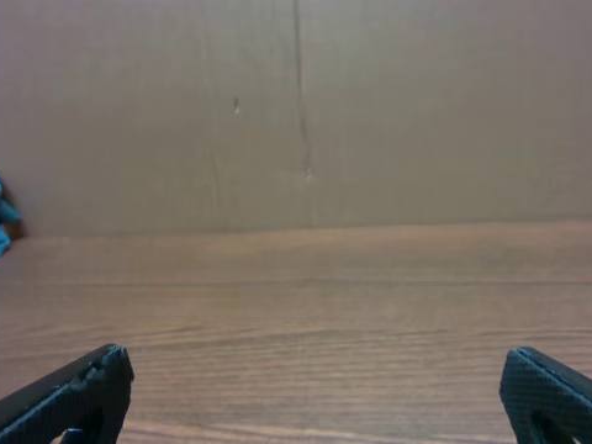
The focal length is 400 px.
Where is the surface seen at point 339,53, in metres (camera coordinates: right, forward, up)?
(0.061, 0.551, 0.234)

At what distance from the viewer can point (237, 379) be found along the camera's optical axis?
36.5 centimetres

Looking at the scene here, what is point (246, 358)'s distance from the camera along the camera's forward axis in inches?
15.34

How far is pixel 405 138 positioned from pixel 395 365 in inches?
13.46

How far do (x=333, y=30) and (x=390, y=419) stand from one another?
47.8 cm

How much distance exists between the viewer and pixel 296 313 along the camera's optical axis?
44.5cm

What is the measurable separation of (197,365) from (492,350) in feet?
0.906

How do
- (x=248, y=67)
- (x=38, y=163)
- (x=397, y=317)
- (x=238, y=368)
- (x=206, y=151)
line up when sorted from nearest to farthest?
(x=238, y=368) < (x=397, y=317) < (x=248, y=67) < (x=206, y=151) < (x=38, y=163)

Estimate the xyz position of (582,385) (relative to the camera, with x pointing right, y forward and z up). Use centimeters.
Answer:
(5.1, 6.8, -2.9)

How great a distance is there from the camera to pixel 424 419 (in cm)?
30.0

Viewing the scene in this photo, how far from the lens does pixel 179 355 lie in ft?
1.326

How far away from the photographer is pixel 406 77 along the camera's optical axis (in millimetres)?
546

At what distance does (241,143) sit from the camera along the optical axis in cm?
62.3

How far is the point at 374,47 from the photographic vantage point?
0.540 m

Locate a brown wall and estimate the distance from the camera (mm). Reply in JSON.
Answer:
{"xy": [320, 112], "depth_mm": 585}

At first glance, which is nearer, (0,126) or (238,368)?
(238,368)

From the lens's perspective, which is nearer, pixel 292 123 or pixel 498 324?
pixel 498 324

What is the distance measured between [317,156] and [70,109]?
1.316 ft
